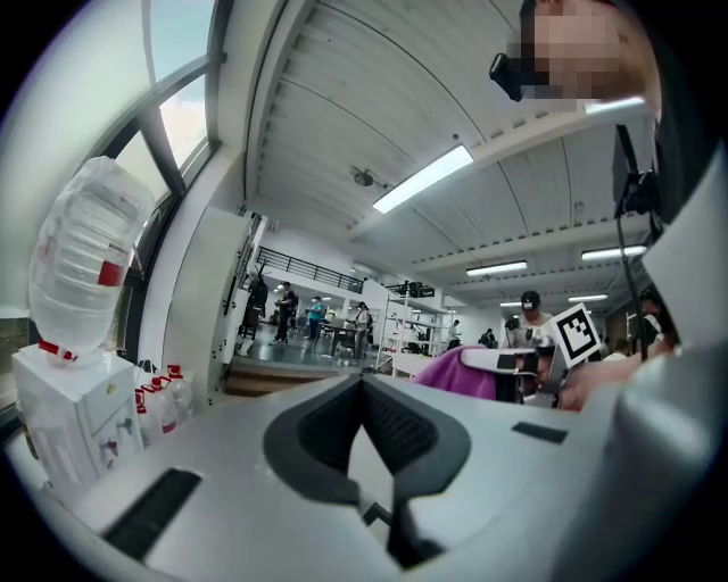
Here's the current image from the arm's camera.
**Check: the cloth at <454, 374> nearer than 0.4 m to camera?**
Yes.

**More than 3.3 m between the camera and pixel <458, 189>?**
No.

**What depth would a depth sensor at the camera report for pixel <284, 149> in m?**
1.58 m.

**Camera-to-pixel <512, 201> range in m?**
1.64 m.

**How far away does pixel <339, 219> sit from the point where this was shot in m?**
2.98 m.

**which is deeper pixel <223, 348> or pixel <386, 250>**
Pixel <386, 250>.

